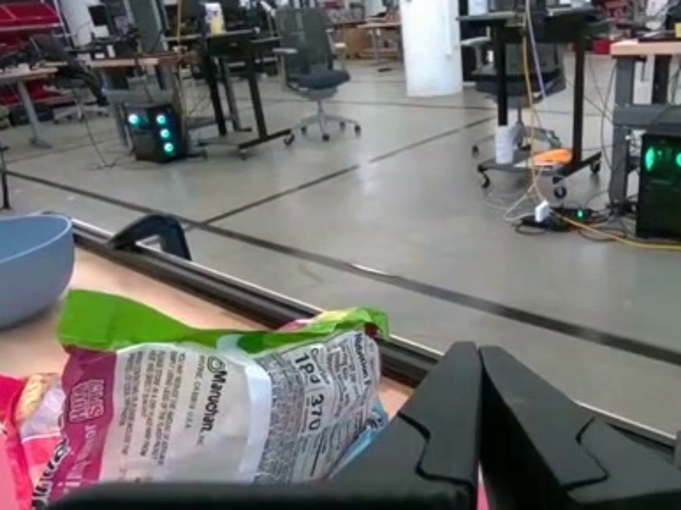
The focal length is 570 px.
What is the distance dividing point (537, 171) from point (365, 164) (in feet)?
4.835

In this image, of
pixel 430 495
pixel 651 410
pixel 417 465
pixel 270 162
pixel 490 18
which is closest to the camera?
pixel 430 495

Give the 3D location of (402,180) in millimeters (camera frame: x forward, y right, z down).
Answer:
(3858, 427, -502)

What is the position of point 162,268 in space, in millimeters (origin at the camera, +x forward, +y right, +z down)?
(608, -175, 14)

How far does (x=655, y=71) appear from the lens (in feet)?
8.855

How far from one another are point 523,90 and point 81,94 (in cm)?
470.3

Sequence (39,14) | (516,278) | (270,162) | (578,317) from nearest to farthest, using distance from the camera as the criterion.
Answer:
(578,317), (516,278), (270,162), (39,14)

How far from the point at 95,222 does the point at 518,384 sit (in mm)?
4026

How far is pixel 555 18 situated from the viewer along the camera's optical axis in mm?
2817

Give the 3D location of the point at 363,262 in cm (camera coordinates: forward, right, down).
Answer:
(273.8, 11.9, 3.9)

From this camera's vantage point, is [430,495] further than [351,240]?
No

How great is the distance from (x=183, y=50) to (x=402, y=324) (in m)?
3.576

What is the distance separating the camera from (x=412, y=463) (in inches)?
2.40

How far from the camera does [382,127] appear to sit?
17.605 feet

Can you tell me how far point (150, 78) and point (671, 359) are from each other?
5239 millimetres

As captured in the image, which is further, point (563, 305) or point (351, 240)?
point (351, 240)

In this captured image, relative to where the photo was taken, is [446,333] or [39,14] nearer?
[446,333]

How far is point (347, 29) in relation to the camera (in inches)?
248.46

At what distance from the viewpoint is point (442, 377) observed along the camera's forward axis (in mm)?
85

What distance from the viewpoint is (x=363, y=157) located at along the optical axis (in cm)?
448.1

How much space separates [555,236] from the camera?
2.702 meters

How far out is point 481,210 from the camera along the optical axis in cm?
316.6

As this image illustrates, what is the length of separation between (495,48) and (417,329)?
200.8 cm
